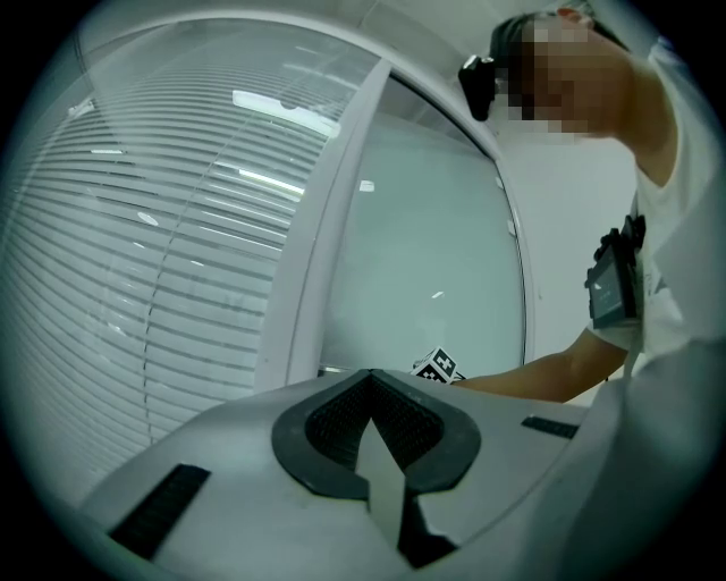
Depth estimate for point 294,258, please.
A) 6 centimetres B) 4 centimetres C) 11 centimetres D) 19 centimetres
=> D) 19 centimetres
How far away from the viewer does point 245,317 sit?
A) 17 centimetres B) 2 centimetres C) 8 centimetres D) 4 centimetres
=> A) 17 centimetres
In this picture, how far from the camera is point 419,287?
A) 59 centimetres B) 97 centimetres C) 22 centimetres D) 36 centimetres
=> D) 36 centimetres
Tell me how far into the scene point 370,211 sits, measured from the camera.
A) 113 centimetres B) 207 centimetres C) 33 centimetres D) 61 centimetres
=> C) 33 centimetres
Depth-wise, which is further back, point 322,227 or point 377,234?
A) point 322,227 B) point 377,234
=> B) point 377,234
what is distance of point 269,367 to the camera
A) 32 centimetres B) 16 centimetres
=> B) 16 centimetres
